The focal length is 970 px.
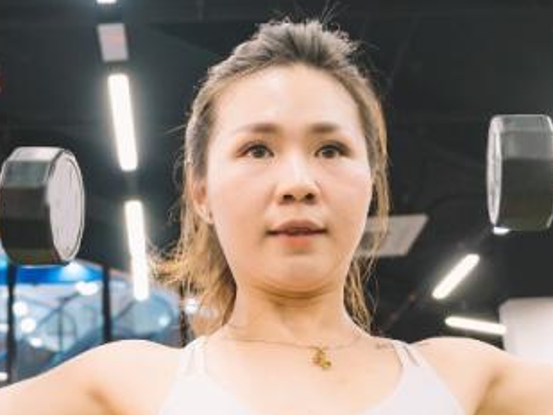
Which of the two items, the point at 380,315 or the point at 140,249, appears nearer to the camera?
the point at 140,249

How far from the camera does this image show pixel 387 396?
0.91 m

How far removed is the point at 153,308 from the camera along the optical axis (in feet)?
29.3

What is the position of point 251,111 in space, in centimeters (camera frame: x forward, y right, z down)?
(101, -3, -10)

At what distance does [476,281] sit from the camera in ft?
27.6

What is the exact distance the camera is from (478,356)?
104cm

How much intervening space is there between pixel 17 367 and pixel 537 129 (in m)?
7.31

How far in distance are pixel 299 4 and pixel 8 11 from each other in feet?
5.09

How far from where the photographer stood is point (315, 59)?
109 centimetres

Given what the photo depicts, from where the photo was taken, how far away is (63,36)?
255 inches

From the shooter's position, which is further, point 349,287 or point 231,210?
point 349,287

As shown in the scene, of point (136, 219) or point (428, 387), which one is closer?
point (428, 387)

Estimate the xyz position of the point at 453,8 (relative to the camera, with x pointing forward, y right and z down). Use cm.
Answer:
(526, 90, -103)

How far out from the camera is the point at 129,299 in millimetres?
8922

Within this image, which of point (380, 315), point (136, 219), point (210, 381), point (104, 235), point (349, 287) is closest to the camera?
point (210, 381)

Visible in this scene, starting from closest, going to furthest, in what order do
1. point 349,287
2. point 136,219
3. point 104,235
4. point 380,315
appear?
point 349,287, point 136,219, point 104,235, point 380,315

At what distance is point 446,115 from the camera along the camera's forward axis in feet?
22.0

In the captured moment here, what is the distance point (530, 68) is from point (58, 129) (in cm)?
366

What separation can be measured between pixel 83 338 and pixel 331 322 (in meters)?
7.94

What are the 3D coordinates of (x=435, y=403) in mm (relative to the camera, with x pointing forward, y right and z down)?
(918, 145, 183)

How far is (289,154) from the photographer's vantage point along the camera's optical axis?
0.98 m

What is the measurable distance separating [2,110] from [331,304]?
651cm

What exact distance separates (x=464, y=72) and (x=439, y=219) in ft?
4.33
